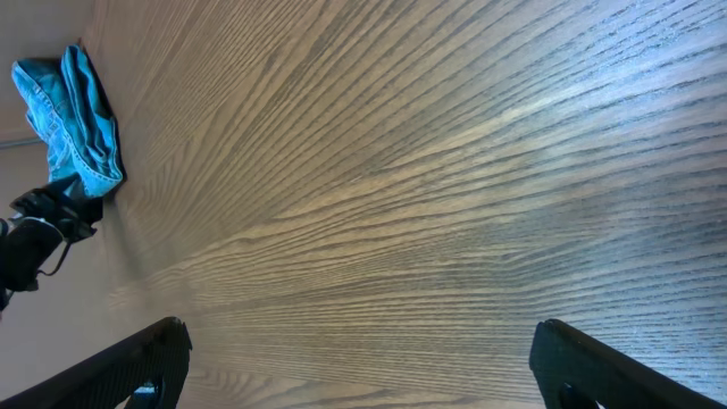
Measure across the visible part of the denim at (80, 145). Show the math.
Physical size: about 22.3 cm
Opposite edges: (49, 60), (99, 195)
Size in pixels = sqrt((99 - 49)^2 + (195 - 60)^2) = 144 px
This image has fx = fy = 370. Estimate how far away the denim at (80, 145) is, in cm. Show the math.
Depth = focal length * physical size / size in pixels = 370 * 22.3 / 144 = 57.3 cm
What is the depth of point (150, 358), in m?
0.08
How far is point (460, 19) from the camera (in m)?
0.19
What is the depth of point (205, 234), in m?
0.44
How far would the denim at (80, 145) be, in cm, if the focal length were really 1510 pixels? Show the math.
Depth = focal length * physical size / size in pixels = 1510 * 22.3 / 144 = 233.8 cm
